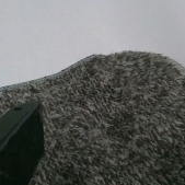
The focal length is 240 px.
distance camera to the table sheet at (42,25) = 232 mm
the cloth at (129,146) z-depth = 129 mm
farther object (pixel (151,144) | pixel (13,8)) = Pixel (13,8)
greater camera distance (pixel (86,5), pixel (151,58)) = Pixel (86,5)
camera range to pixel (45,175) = 119 mm
